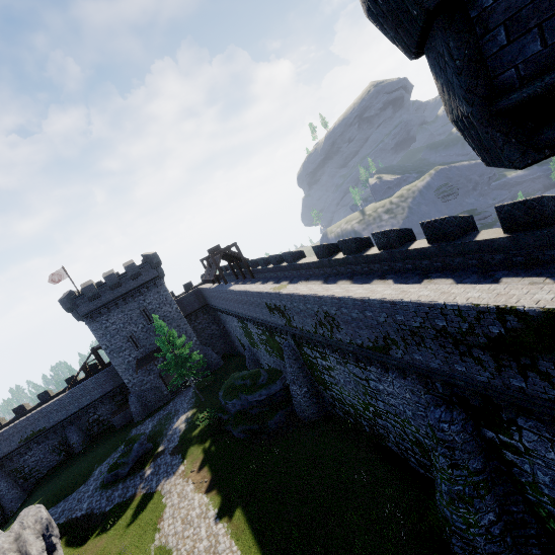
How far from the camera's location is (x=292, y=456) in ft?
68.4

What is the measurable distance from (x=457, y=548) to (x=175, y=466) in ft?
69.8

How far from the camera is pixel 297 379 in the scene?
23140mm

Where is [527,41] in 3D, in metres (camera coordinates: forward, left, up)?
(2.35, -1.74, 1.64)

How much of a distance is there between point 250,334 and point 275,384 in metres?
8.30

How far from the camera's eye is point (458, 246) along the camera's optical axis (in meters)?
12.1

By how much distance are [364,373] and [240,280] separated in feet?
81.6

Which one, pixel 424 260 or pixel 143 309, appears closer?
pixel 424 260

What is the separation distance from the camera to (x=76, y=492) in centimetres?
2864

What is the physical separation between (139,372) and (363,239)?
1309 inches

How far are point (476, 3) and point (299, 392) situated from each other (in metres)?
23.2

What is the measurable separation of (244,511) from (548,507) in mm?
14836

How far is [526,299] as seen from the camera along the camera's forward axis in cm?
699

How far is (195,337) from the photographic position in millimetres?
42051

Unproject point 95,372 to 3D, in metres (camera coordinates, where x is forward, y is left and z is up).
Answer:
(43.43, 24.94, -13.05)

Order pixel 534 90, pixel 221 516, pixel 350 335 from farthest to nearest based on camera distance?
pixel 221 516 → pixel 350 335 → pixel 534 90

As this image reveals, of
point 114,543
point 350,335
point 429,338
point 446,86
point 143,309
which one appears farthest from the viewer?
point 143,309

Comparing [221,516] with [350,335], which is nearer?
[350,335]

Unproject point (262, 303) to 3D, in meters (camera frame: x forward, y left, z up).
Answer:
(22.15, 1.04, -1.82)

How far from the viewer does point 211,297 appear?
39.1m

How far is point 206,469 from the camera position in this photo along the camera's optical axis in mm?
23730

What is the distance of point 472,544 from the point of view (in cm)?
1099
